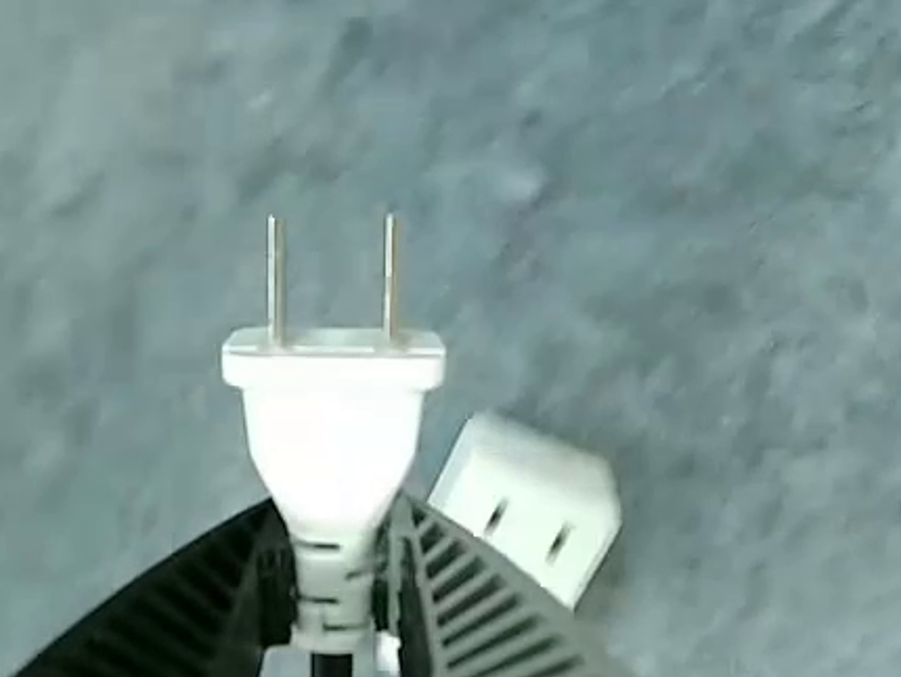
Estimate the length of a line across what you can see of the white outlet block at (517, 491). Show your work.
Physical span ≈ 3.2 cm
Opposite edges: (453, 453), (609, 547)
Apparent span = sqrt((609 - 453)^2 + (547 - 453)^2) = 182 px
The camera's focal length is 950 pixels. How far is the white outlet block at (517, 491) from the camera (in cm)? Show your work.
Depth = focal length * physical span / apparent span = 950 * 3.2 / 182 = 16.7 cm
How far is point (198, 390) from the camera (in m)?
0.18
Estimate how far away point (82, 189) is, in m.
0.16
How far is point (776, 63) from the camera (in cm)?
15.1
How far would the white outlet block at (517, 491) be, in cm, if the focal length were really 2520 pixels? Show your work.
Depth = focal length * physical span / apparent span = 2520 * 3.2 / 182 = 44.3 cm
